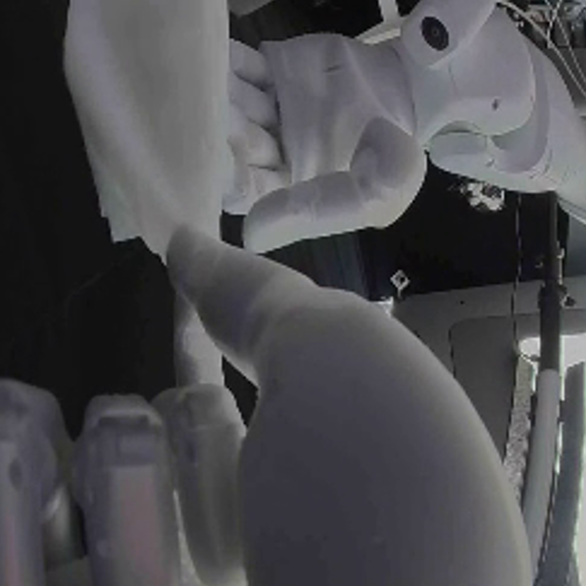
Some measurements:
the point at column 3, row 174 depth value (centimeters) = 42.7
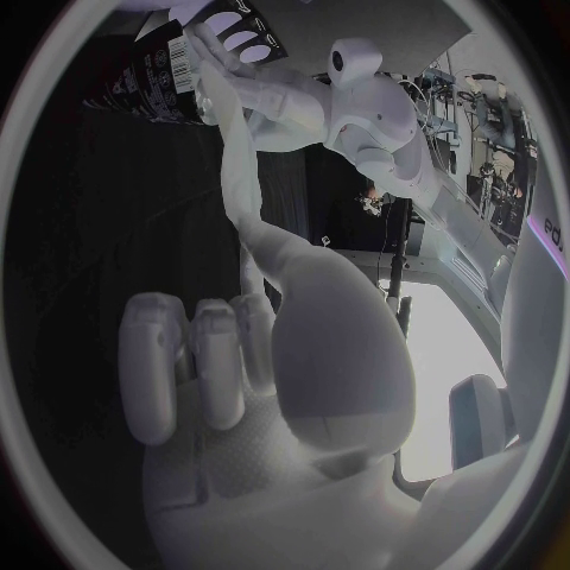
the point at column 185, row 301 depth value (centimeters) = 59.8
